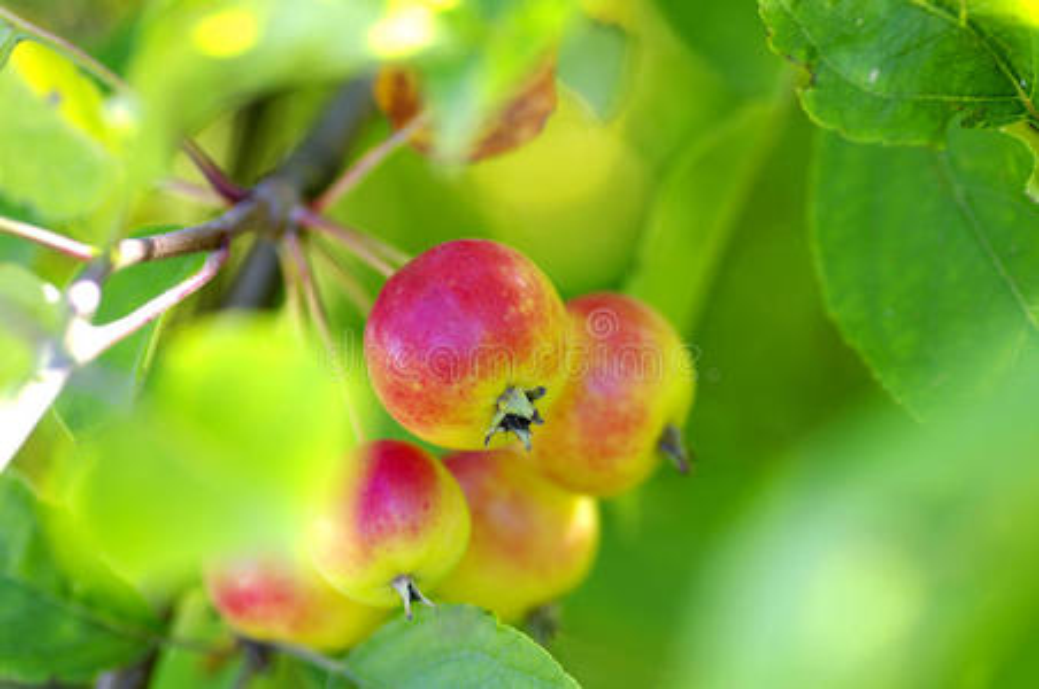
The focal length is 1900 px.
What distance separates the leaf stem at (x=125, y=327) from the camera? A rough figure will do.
Roughly 23 cm from the viewpoint.
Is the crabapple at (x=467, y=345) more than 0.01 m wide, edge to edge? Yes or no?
yes
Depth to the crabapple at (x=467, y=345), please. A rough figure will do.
Around 24 cm.
